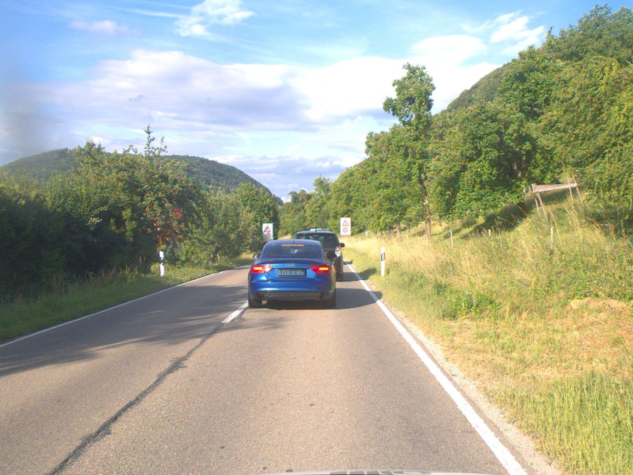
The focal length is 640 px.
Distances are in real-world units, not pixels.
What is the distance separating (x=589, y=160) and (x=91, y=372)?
584 inches

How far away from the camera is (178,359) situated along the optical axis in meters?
7.89

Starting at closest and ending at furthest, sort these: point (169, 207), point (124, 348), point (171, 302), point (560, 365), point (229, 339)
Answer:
point (560, 365) → point (124, 348) → point (229, 339) → point (171, 302) → point (169, 207)

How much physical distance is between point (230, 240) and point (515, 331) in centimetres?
4521

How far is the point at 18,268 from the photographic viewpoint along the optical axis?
2075 centimetres

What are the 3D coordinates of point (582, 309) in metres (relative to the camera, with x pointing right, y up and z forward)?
(4.44, -1.15, 10.49)

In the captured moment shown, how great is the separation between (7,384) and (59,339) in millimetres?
3287

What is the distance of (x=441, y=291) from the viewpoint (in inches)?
551

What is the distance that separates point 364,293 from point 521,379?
9.85 m

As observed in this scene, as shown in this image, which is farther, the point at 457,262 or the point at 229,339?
the point at 457,262

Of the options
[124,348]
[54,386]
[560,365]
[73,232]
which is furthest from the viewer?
[73,232]

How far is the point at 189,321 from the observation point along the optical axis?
11455mm

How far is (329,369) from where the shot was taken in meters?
7.34

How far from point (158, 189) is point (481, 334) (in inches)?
1009

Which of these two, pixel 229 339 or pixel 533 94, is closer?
pixel 229 339

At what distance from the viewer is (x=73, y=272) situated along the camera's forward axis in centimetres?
2485

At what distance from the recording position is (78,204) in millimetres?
23934

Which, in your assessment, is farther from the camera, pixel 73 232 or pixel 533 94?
pixel 533 94

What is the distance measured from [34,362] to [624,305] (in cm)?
863

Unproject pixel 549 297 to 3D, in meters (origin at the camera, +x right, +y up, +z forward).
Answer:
(4.41, -1.07, 11.92)

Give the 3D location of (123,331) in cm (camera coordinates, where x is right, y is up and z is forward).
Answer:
(-311, -144, 1047)

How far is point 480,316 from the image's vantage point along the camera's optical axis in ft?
37.3

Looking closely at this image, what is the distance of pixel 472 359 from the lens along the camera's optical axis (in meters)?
7.62
